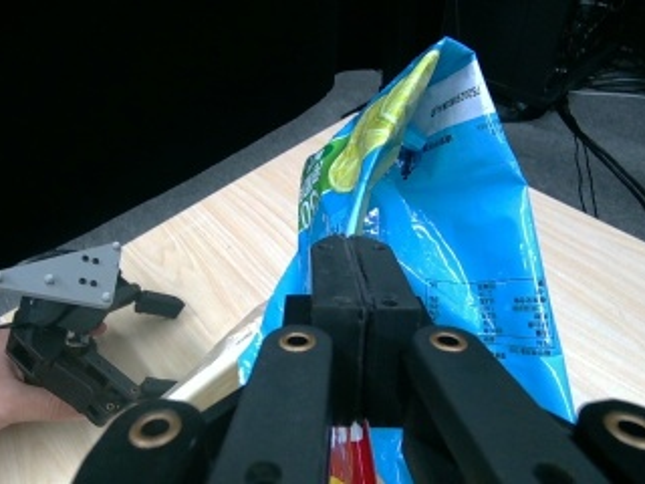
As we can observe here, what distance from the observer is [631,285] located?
15.86 inches

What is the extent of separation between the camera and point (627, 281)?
40.5 centimetres

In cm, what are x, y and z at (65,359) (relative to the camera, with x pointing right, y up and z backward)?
(-17.8, -8.1, -29.6)

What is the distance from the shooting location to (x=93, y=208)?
3.951 ft

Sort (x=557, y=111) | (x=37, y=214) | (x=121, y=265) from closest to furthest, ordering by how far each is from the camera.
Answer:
1. (x=121, y=265)
2. (x=37, y=214)
3. (x=557, y=111)

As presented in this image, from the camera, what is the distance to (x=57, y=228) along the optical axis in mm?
1165

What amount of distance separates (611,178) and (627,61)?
2.604ft

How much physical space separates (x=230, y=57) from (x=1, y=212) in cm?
72.5

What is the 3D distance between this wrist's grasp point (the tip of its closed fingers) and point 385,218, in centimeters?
6.3

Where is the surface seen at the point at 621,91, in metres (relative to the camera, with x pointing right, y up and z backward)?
(1.170, 0.589, -1.736)

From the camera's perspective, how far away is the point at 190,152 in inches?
52.07

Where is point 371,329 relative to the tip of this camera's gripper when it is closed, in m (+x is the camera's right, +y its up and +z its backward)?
(0.003, -0.009, 0.034)

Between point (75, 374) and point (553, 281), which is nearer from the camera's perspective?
point (75, 374)

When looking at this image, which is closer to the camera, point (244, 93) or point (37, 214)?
point (37, 214)

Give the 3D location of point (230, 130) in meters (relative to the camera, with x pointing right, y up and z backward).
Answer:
(-0.292, 0.356, -1.383)

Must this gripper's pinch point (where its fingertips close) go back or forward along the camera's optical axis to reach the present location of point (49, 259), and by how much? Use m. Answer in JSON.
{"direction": "forward", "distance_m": 0.164}

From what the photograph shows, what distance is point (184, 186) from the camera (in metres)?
1.41

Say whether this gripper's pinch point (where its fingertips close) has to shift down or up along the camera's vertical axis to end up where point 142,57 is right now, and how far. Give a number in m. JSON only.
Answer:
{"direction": "up", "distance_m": 0.468}

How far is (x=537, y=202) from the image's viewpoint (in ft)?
1.58

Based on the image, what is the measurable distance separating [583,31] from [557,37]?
316mm

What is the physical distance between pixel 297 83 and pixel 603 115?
1.14 meters

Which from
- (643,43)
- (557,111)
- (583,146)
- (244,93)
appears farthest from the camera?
(643,43)

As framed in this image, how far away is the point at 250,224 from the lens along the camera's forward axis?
493 mm

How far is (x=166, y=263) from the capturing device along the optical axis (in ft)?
1.52

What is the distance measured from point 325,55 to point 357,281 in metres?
1.54

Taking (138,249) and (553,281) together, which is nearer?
(553,281)

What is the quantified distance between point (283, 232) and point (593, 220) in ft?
1.06
